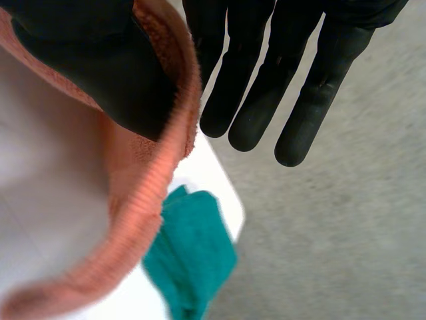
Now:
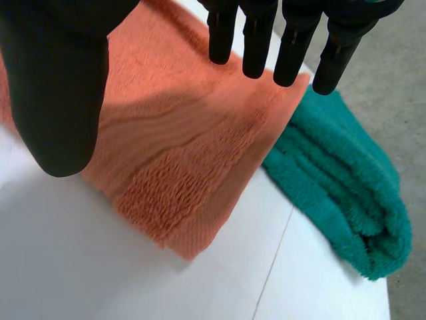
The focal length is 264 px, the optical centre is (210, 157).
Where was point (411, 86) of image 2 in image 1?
[275, 188]
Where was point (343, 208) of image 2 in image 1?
[179, 290]
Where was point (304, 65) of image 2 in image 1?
[212, 151]
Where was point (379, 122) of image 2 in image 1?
[253, 205]
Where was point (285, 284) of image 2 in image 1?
out of view
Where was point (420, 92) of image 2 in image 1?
[279, 194]
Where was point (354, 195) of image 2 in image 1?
[185, 285]
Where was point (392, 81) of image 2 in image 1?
[265, 181]
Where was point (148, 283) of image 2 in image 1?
out of view
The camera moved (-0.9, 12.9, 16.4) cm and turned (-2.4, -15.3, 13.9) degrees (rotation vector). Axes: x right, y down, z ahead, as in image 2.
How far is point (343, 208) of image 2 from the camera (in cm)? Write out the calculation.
Same point in image 1: (179, 290)
Lens distortion: small
Corrected for the turn = (179, 290) rotated by (2.4, 15.3, -13.9) degrees = (281, 274)
Shift in y = 274 - 208 = 66 px
Pixels from centre = 274 - 157 = 117 px
Depth = (focal length * move down - pixels from centre * move ahead) / shift = (264 * 12.9 - 117 * 16.4) / 66 = (3405.6 - 1918.8) / 66 = 1486.8 / 66 = 22.5 cm
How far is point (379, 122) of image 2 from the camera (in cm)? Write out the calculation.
Same point in image 1: (253, 205)
Lens distortion: small
Corrected for the turn = (253, 205) rotated by (2.4, 15.3, -13.9) degrees = (340, 176)
Shift in y = 176 - 122 = 54 px
Pixels from centre = 176 - 157 = 19 px
Depth = (focal length * move down - pixels from centre * move ahead) / shift = (264 * 12.9 - 19 * 16.4) / 54 = (3405.6 - 311.6) / 54 = 3094 / 54 = 57.3 cm
